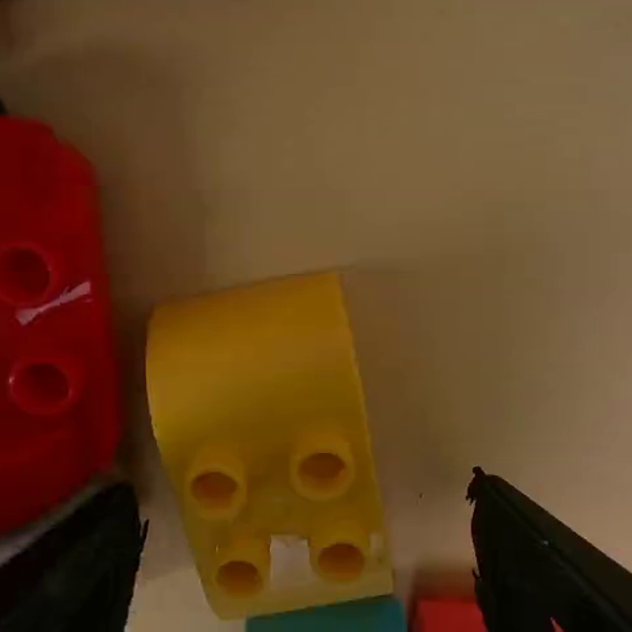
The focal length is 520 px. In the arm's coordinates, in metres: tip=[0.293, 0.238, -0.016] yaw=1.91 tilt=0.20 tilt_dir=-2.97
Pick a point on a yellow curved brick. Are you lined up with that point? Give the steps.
Yellow curved brick: pixel (269, 396)
Where the gripper would land: (307, 507)
Error right in the image ≈ -0.006 m
Error up in the image ≈ 0.026 m
Image right, in the arm's axes = (cos(yaw), sin(yaw)) = (cos(1.91), sin(1.91)) = (-0.333, 0.943)
Image up, in the arm's axes = (-sin(yaw), cos(yaw)) = (-0.943, -0.333)
Move = error right · image right + error up · image up = -0.006 · (-0.333, 0.943) + 0.026 · (-0.943, -0.333) = (-0.023, -0.014) m
Goal = tip + move = (0.293, 0.238) + (-0.023, -0.014) = (0.270, 0.224) m
Distance to move = √((-0.023)² + (-0.014)²) = 0.027 m
Lined up (within 0.02 m)? 0.027 ≥ 0.02, so no
